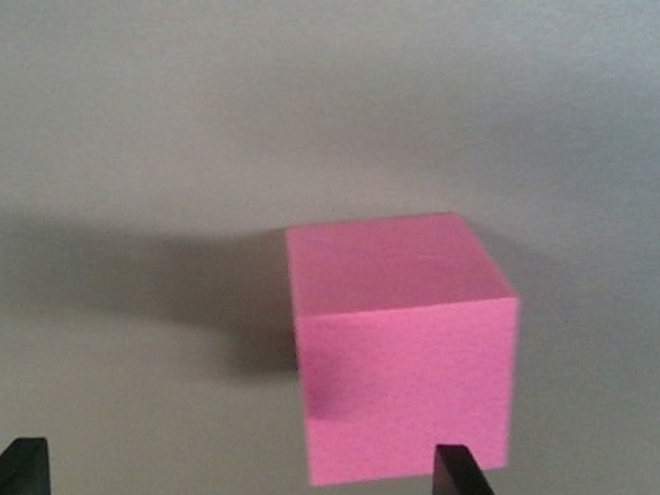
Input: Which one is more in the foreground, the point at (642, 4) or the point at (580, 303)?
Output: point at (642, 4)
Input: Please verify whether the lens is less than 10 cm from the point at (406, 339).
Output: no
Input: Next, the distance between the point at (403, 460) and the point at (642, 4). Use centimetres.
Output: 15.8
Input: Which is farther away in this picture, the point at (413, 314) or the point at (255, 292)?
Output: point at (255, 292)
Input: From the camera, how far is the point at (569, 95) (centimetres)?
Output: 21.6
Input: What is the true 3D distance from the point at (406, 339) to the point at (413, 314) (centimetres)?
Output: 0.8
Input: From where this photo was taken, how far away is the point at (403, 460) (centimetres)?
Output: 19.5
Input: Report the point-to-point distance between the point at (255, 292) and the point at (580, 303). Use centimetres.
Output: 12.1
